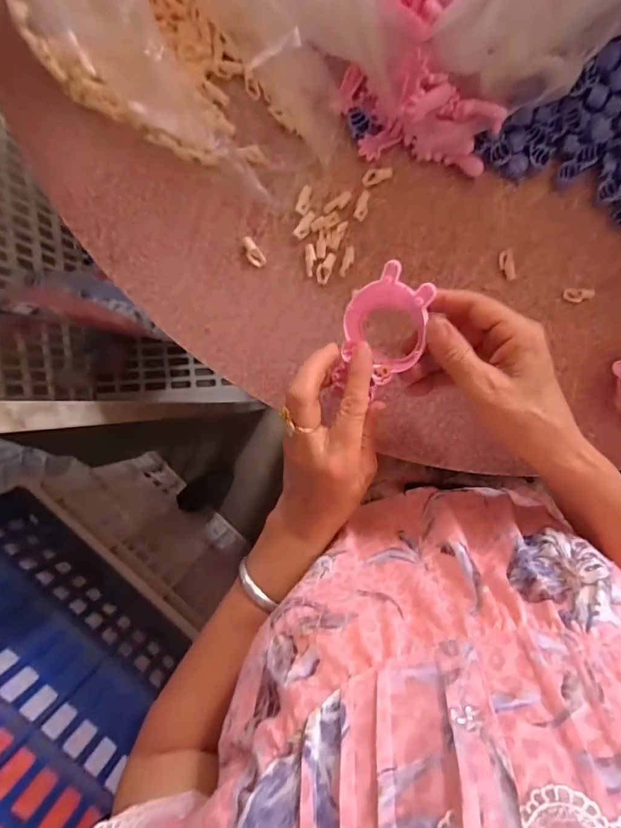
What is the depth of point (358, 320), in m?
0.270
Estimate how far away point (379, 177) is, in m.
0.348
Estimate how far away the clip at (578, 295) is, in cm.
36.9
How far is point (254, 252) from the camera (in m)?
0.347
